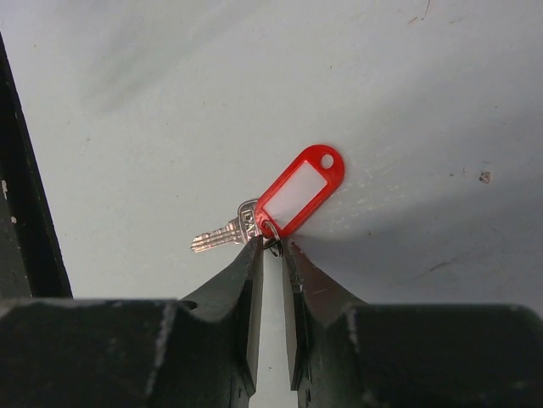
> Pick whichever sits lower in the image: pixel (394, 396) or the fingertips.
Pixel (394, 396)
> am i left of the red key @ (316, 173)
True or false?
True
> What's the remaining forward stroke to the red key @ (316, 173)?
About 2.1 centimetres
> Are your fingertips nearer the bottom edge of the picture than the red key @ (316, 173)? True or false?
True
